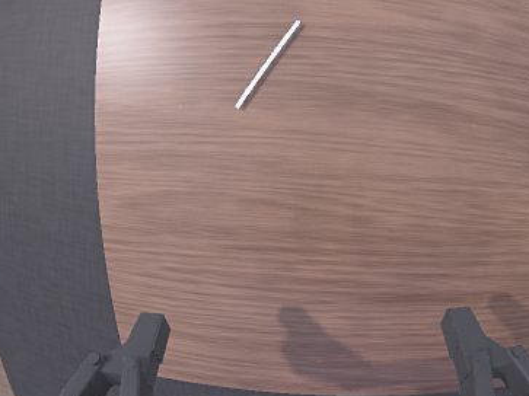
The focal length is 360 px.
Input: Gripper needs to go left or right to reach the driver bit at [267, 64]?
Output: Left
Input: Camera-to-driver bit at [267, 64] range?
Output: 16.2 cm
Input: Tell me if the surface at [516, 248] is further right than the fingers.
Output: Yes
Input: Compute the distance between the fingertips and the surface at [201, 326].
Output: 10.0 cm
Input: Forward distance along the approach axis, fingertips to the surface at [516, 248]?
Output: 5.5 cm
